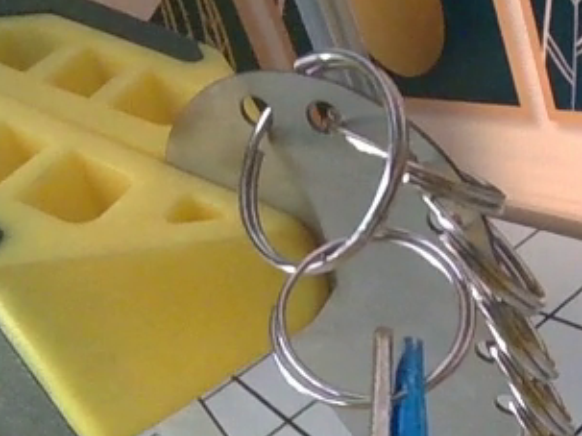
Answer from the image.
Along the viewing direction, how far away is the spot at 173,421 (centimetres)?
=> Roughly 14.4 cm.
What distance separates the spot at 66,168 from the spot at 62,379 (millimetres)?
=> About 26 mm.
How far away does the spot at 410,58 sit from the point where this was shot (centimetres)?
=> Depth: 78.7 cm.
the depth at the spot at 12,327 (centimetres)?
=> Close to 9.0 cm.
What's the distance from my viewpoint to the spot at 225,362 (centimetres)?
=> Roughly 10.0 cm.
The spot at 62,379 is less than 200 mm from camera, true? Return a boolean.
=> true
